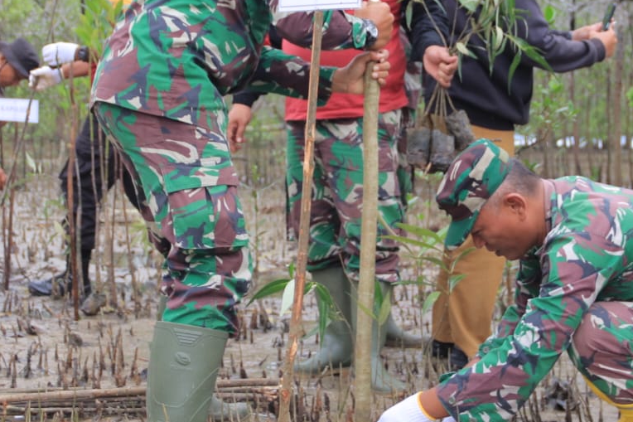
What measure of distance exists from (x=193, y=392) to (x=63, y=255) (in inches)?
171

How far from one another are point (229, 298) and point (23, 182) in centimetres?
407

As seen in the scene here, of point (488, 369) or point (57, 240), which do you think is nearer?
point (488, 369)

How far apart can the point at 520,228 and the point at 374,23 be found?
0.72m

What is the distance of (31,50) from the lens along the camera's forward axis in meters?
5.23

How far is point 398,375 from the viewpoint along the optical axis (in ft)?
12.9

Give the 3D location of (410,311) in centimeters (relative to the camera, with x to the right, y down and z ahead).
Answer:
(51, 55, 532)

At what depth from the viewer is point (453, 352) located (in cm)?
376

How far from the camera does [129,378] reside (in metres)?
3.78

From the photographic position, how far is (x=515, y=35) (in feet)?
11.1

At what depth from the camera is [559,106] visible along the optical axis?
28.3 feet

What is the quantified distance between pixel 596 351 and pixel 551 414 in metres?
1.00

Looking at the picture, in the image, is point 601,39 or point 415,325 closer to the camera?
point 601,39

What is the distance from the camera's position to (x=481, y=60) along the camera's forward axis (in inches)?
143

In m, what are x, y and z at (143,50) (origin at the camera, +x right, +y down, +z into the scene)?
(-0.48, -0.45, 2.64)

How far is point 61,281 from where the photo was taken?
5467mm

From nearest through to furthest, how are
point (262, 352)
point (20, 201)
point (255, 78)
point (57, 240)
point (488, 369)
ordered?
point (488, 369) → point (255, 78) → point (262, 352) → point (57, 240) → point (20, 201)

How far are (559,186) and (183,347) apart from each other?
1.15 m

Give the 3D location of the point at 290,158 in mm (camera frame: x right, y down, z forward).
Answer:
(-104, -209, 3817)

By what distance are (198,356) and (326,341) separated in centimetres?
137

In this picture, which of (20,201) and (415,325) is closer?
(415,325)

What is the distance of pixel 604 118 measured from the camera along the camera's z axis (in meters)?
14.6

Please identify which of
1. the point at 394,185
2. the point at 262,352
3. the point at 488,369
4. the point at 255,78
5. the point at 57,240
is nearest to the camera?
the point at 488,369
